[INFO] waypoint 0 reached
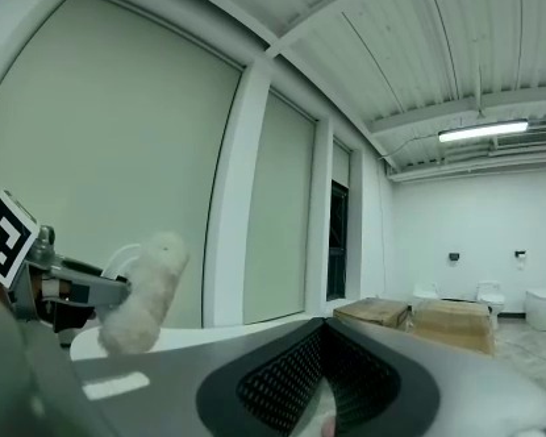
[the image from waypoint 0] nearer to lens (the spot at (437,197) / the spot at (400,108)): spot at (400,108)
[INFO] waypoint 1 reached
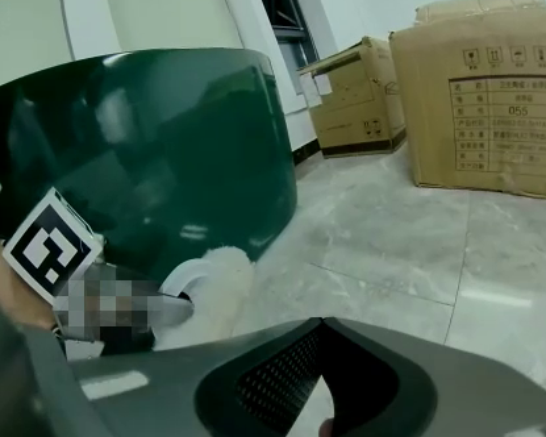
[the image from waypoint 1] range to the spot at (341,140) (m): 0.99
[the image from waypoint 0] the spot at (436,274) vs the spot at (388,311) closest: spot at (388,311)
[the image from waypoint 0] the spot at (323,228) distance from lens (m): 1.78
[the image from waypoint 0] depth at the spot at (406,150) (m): 2.60
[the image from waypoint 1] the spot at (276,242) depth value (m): 0.60
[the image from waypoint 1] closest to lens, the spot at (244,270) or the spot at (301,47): spot at (244,270)
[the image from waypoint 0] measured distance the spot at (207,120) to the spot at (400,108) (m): 2.11
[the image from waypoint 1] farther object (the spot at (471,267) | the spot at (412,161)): spot at (412,161)
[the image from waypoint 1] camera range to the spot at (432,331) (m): 0.20
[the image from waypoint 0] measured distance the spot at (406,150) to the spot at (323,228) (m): 2.19
